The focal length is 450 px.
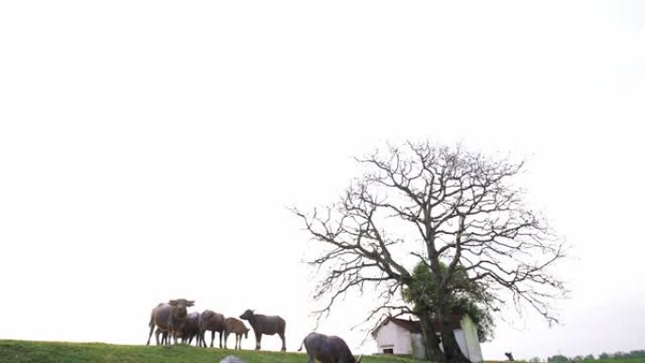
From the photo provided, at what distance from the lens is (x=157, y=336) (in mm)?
22547

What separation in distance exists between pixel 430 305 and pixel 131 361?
2181 centimetres

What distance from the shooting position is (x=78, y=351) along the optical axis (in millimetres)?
16672

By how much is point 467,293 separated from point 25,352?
28.4 m

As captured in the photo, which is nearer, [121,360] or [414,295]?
[121,360]

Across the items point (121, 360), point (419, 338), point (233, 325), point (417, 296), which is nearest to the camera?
point (121, 360)

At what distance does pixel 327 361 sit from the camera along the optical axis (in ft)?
54.0

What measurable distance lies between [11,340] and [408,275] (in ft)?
75.8

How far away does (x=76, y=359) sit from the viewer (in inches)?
621

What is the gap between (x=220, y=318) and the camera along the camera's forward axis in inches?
979

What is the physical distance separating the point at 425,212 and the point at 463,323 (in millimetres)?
12901

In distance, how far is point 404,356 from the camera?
109 feet

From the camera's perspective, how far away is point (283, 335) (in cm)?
2695

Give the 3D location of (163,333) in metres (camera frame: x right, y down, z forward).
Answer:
(-8.05, 7.70, 22.58)

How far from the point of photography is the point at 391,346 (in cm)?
3878

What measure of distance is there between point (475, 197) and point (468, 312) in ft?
44.1

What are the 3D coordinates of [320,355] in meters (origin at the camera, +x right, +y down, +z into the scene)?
(-0.09, 6.48, 16.55)

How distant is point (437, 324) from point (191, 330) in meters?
21.2

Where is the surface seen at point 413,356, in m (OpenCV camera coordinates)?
(7.48, 14.42, 36.62)

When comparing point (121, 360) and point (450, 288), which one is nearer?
point (121, 360)

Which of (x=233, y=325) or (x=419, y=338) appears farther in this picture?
(x=419, y=338)

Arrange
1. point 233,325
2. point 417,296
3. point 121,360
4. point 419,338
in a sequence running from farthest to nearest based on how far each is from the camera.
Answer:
point 419,338
point 417,296
point 233,325
point 121,360

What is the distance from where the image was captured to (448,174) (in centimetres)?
3372
